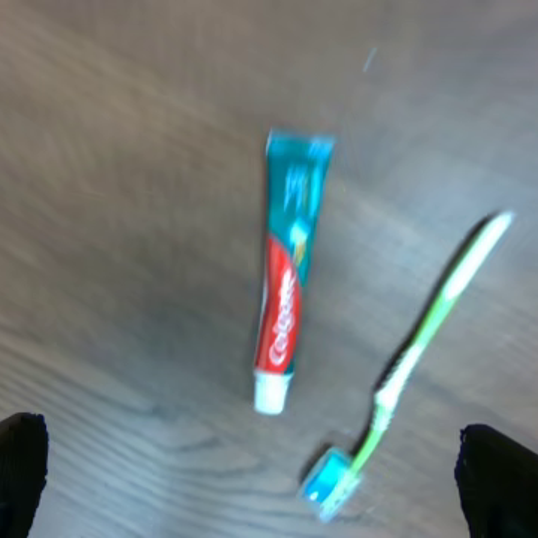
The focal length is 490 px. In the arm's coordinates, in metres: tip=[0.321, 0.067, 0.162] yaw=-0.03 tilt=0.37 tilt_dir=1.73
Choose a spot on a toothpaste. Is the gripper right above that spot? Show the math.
Toothpaste: at (299, 154)
Where the gripper would land: (269, 307)
Gap right in the image ≈ 0.014 m
Gap up in the image ≈ 0.078 m
Image right, in the arm's axes = (cos(yaw), sin(yaw)) = (cos(-0.03), sin(-0.03)) = (1.000, -0.030)
Image up, in the arm's axes = (-sin(yaw), cos(yaw)) = (0.030, 1.000)
Move = gap right × image right + gap up × image up = 0.014 × (1.000, -0.030) + 0.078 × (0.030, 1.000) = (0.016, 0.078) m
Goal = tip + move = (0.321, 0.067) + (0.016, 0.078) = (0.337, 0.145) m
Distance to move = √(0.016² + 0.078²) = 0.080 m
Lined up (within 0.02 m)? 0.080 ≥ 0.02, so no
